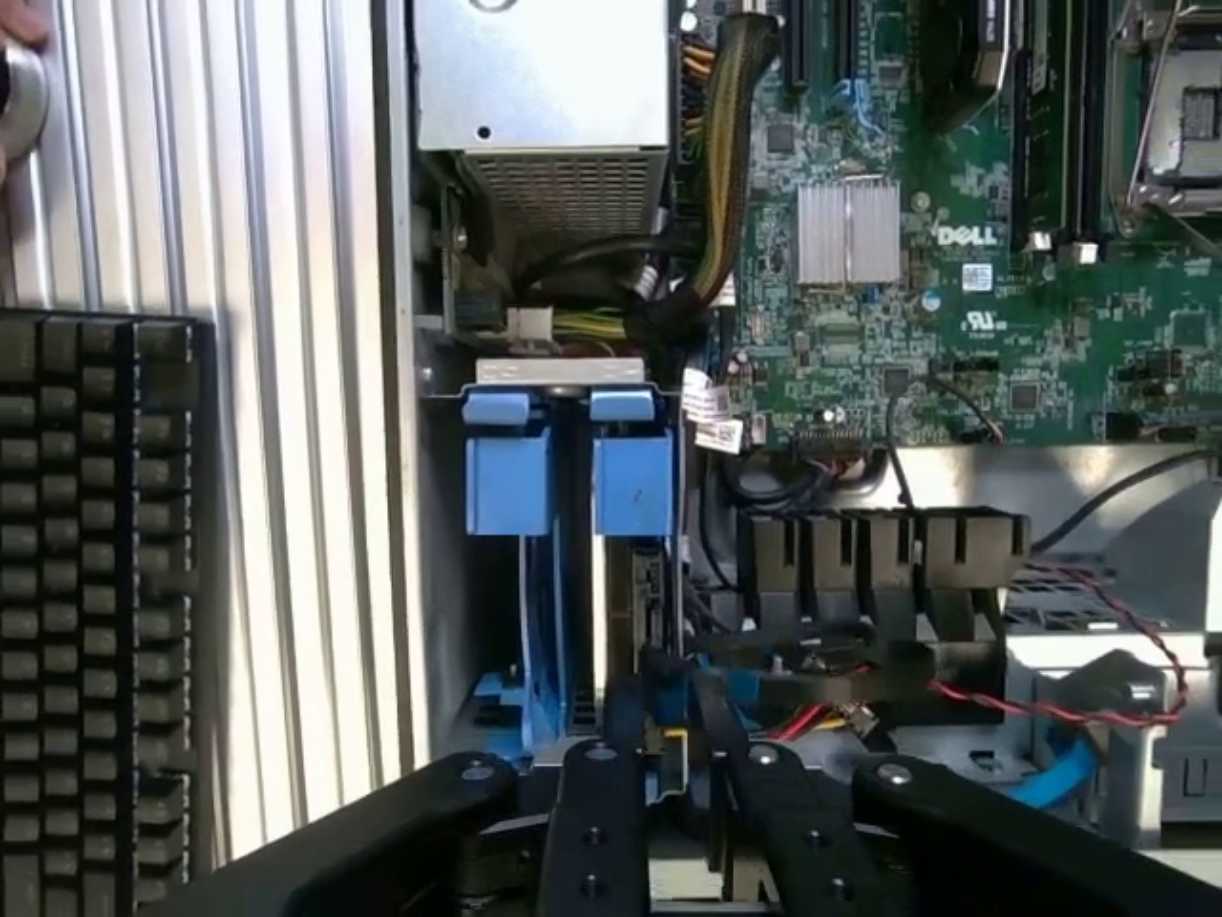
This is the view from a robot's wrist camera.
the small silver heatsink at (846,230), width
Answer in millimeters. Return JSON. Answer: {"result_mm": 45}
